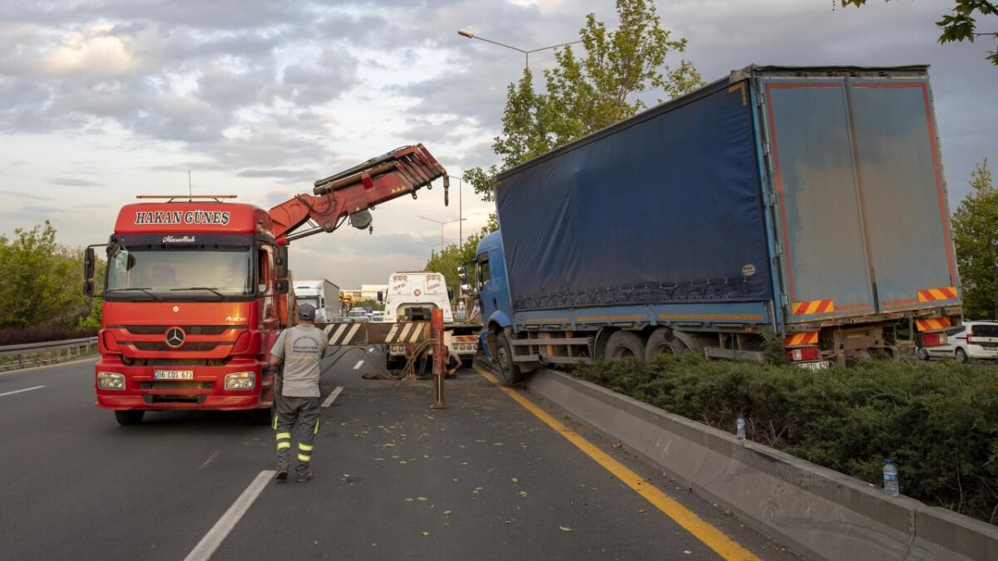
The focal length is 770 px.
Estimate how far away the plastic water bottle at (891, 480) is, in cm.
416.0
